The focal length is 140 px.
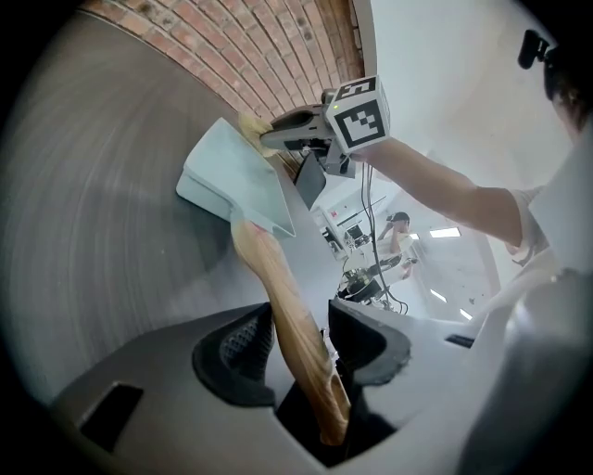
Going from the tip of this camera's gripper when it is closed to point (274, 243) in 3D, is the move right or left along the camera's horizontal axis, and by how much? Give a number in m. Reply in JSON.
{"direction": "left", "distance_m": 0.030}

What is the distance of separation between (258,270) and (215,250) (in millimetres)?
54

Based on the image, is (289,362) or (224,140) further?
(224,140)

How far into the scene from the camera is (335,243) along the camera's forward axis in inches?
51.65

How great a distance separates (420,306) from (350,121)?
4284 millimetres

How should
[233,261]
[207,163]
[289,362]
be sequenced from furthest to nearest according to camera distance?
[207,163], [233,261], [289,362]

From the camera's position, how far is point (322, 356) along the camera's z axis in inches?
3.07

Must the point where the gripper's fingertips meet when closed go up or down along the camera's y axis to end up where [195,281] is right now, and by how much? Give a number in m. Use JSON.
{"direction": "up", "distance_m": 0.019}

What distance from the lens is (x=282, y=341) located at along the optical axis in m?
0.086

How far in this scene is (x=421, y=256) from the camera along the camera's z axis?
2.975 metres

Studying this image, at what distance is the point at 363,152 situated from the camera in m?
0.200

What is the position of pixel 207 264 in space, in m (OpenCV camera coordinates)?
(-0.075, 0.025, 0.102)

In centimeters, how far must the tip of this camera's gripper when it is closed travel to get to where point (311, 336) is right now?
3.2

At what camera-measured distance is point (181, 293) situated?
72 mm

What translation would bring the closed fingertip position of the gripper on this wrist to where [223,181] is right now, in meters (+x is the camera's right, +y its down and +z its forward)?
(-0.112, -0.127, 0.064)

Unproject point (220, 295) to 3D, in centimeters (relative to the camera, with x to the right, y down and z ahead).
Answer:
(-6.2, 4.8, 9.8)

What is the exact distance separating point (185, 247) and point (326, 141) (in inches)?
8.38

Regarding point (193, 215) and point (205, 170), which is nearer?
point (193, 215)

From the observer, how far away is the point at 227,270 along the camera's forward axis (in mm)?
117

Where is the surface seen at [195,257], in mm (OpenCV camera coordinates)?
(-81, 18, 95)

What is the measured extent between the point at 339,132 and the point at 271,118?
65.8 centimetres

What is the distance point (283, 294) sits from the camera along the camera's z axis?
0.084 meters

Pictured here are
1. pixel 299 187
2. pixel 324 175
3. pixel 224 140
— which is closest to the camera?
pixel 224 140

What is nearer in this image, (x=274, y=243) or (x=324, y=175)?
(x=274, y=243)

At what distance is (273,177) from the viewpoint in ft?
0.977

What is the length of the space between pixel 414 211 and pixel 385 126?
152.11 inches
